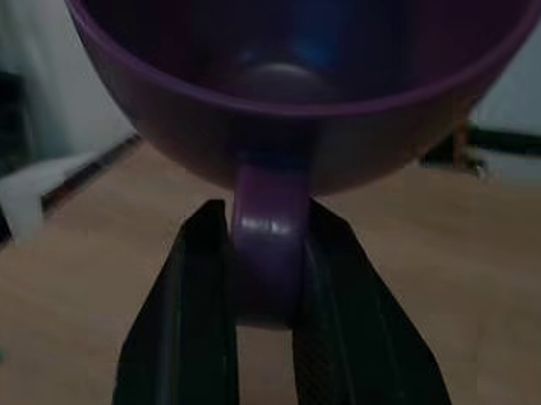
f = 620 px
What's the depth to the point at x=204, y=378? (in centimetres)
It's roughly 6.8 cm from the lens.
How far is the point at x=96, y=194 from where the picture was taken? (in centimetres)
Roughly 44.5 cm.
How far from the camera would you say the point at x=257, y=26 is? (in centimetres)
Close to 15.7 cm.
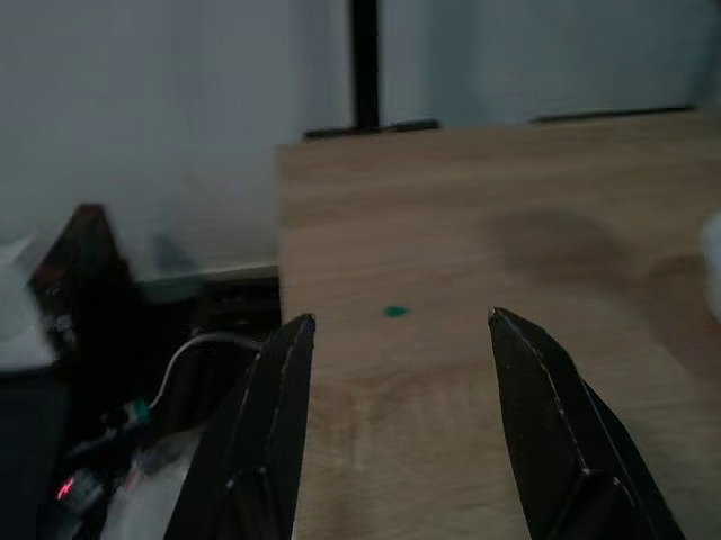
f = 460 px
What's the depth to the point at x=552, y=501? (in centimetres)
It's roughly 7.3 cm from the lens.
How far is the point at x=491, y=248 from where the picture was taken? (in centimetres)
Roughly 35.3 cm.
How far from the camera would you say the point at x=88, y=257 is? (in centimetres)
Close to 93.0 cm.
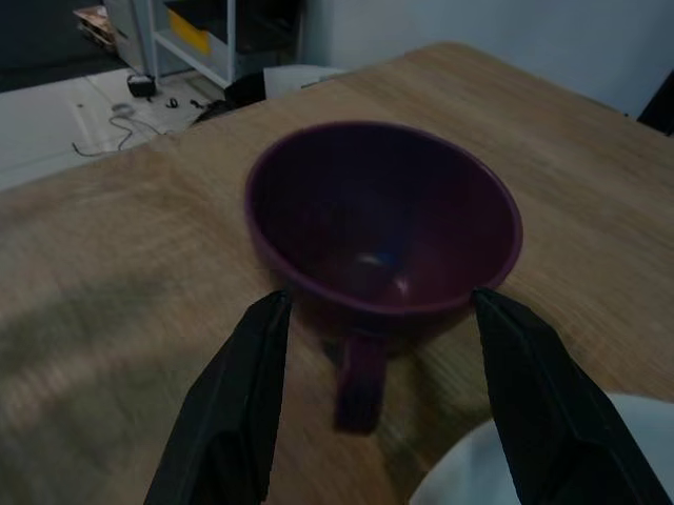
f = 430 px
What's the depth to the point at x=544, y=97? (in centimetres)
It's roughly 34.4 cm from the lens.
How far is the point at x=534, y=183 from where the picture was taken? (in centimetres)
Roughly 26.2 cm.
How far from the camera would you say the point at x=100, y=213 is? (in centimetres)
Close to 19.9 cm.
